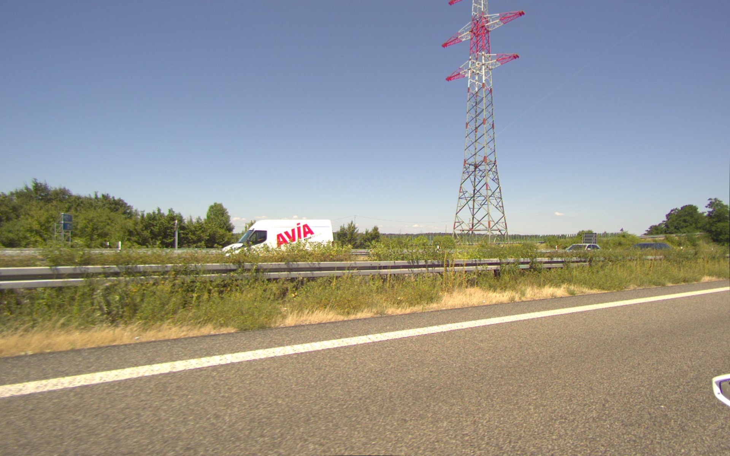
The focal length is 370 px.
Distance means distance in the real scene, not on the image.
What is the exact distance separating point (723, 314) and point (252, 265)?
359 inches

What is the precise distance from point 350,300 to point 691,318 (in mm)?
6296

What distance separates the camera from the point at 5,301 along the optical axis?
18.8ft

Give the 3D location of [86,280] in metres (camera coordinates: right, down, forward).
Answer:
(-4.46, 0.76, 5.95)

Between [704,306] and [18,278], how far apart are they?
1269cm

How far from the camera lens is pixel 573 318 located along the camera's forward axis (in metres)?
6.63

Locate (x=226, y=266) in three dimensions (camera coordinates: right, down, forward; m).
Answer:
(-2.67, 0.65, 7.05)

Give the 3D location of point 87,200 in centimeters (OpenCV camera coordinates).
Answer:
(-3257, -338, 4343)

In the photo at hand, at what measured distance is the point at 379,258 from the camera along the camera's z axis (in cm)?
906

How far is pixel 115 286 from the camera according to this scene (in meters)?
5.61

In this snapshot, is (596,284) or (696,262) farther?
(696,262)

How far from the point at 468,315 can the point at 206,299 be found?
4.51 metres

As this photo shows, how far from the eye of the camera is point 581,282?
1049 centimetres

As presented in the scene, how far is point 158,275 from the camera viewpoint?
6425 millimetres

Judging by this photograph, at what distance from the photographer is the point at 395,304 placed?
725 centimetres

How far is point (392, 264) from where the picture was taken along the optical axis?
29.8ft

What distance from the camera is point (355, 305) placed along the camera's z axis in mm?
6997

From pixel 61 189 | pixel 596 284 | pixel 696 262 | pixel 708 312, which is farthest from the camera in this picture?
pixel 61 189

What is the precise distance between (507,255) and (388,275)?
4.05 meters

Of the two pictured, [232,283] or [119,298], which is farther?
[232,283]

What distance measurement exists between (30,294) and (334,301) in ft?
15.9

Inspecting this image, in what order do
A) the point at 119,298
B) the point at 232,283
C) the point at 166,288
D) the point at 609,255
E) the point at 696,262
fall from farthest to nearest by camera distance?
the point at 696,262 → the point at 609,255 → the point at 232,283 → the point at 166,288 → the point at 119,298

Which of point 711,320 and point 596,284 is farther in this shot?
point 596,284
